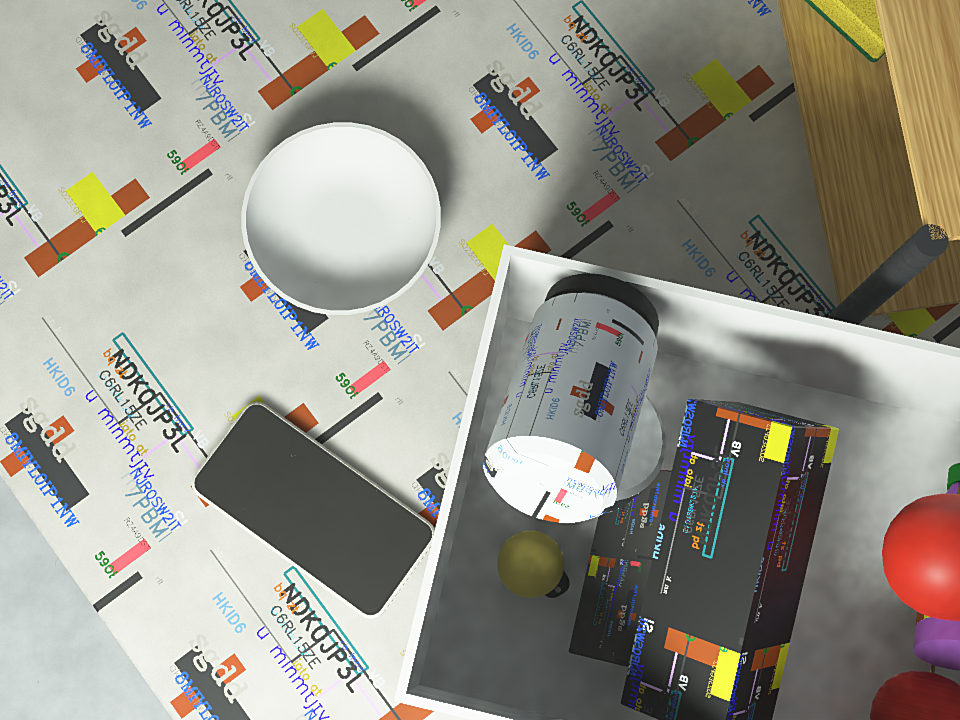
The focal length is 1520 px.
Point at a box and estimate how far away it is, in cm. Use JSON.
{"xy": [728, 563], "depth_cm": 84.7}
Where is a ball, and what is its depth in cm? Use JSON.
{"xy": [530, 564], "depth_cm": 95.2}
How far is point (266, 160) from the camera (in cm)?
101.6
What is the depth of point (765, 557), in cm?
83.8
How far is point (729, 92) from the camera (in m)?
1.06
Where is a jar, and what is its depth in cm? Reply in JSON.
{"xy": [574, 400], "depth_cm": 79.7}
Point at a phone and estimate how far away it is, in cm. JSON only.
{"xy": [314, 509], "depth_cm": 99.9}
